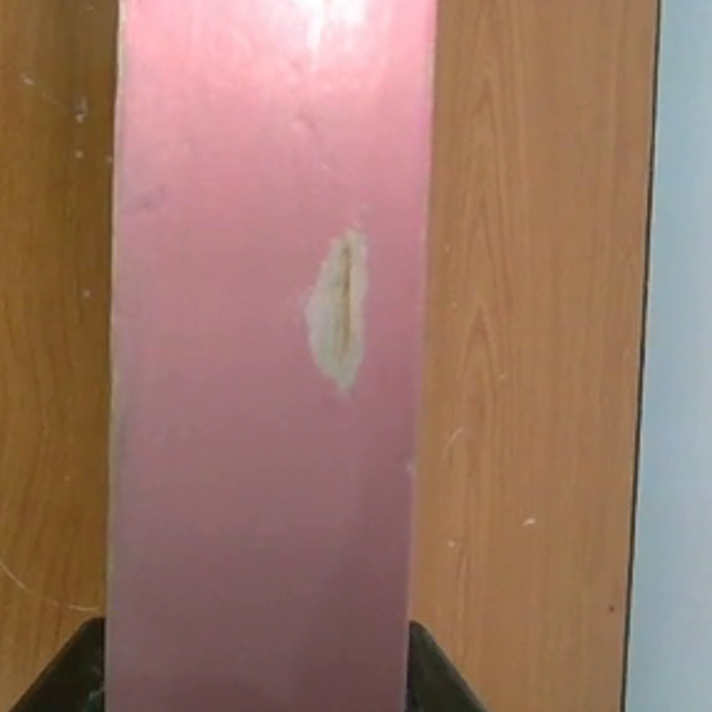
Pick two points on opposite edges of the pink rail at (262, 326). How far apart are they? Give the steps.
Real size ~ 2.3 cm
Opposite edges: (111, 322), (424, 331)
Size in the image = sqrt((424 - 111)**2 + (331 - 322)**2) = 313 px
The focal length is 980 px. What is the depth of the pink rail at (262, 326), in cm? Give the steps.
Distance from the camera = focal length * real size / size in the image = 980 * 2.3 / 313 = 7.2 cm
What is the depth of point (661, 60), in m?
0.76
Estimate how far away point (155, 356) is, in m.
0.07
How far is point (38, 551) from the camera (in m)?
0.45
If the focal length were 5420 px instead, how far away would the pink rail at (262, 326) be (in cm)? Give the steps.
Distance from the camera = focal length * real size / size in the image = 5420 * 2.3 / 313 = 39.8 cm
